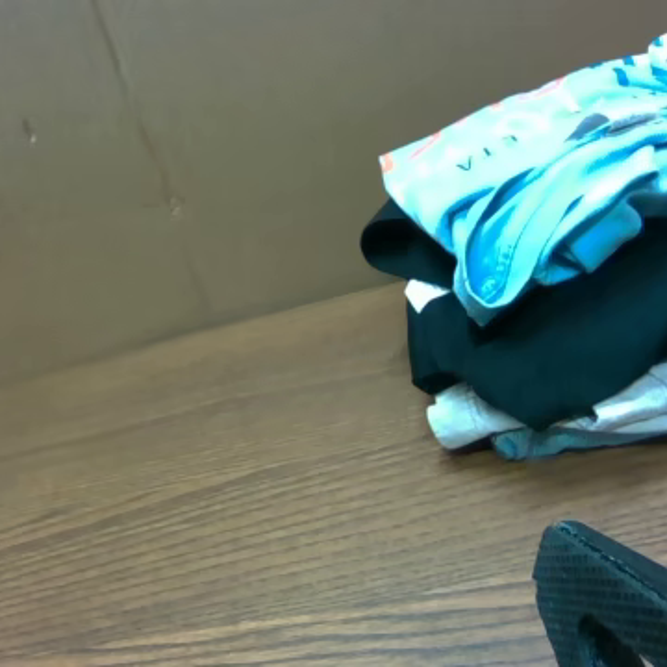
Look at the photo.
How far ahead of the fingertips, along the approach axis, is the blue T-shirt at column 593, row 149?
248 mm ahead.
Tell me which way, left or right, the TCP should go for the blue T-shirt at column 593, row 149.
Should be right.
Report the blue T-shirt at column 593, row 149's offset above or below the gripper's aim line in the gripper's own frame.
It's 29 mm up in the gripper's frame.
